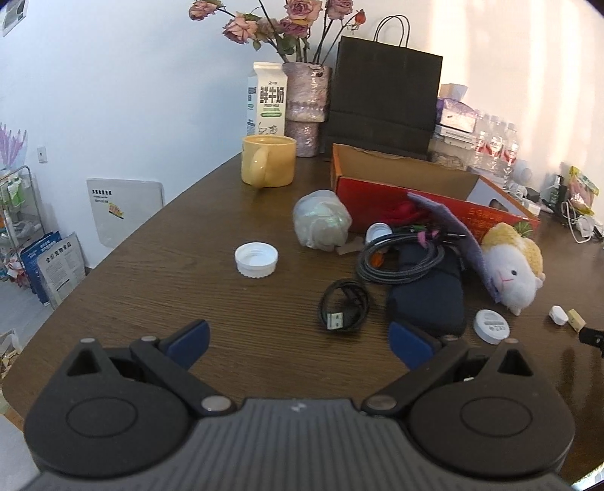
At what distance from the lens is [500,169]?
664 mm

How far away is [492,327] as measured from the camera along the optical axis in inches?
8.46

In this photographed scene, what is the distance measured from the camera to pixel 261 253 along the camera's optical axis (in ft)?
0.903

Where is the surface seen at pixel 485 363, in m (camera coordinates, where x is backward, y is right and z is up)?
(-0.076, 0.064, -0.039)

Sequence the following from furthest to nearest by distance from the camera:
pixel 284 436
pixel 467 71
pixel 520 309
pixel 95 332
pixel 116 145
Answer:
1. pixel 116 145
2. pixel 467 71
3. pixel 520 309
4. pixel 95 332
5. pixel 284 436

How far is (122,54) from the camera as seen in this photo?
26.09 inches

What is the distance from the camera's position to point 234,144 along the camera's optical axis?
806mm

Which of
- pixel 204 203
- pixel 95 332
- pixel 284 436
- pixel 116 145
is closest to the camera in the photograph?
pixel 284 436

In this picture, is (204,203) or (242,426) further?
(204,203)

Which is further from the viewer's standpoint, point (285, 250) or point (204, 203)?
point (204, 203)

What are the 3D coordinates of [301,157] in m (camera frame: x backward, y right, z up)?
(-0.690, 0.003, 0.241)

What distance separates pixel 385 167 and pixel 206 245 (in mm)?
388

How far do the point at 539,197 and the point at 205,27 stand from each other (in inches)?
46.54

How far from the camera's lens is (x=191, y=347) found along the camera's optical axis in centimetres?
11.1

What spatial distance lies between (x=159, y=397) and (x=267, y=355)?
0.476ft

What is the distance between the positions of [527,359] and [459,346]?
2.7cm

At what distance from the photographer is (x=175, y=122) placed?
78.7 cm

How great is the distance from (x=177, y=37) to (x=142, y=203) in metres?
0.623

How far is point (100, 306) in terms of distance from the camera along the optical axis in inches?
8.18

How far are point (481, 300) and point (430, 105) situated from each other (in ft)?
1.690

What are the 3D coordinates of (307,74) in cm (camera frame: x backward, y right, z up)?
(-56.7, 1.7, 41.5)

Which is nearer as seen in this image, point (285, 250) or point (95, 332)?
point (95, 332)

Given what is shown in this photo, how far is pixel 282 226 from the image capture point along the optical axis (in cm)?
36.2
